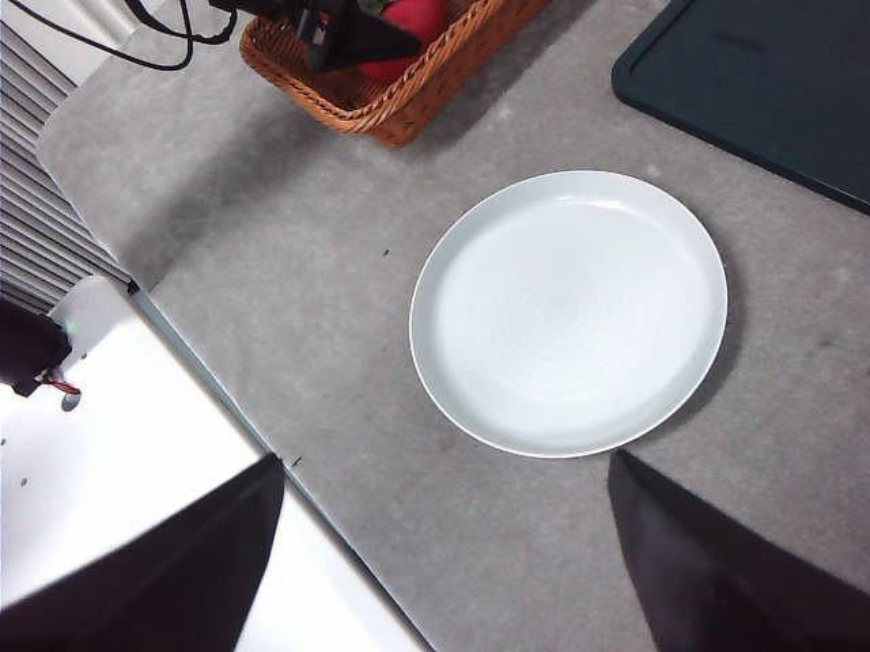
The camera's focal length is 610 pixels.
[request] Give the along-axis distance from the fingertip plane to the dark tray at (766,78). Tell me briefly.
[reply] 31.1 cm forward.
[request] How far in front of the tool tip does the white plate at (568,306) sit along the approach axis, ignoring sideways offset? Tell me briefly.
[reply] About 24.8 cm, forward only.
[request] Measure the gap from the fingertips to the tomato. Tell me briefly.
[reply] About 39.9 cm straight-line.
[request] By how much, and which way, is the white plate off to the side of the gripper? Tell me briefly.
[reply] Should be 7.5 cm to the right.
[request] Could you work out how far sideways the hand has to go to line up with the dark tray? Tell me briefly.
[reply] About 20.0 cm to the right, I think.
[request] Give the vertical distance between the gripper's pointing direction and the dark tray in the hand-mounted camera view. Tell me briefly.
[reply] Shift 7.7 cm up to line up.
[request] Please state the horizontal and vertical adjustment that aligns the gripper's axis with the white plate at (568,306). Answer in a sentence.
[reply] The gripper should go 7.5 cm to the right and 5.3 cm down.
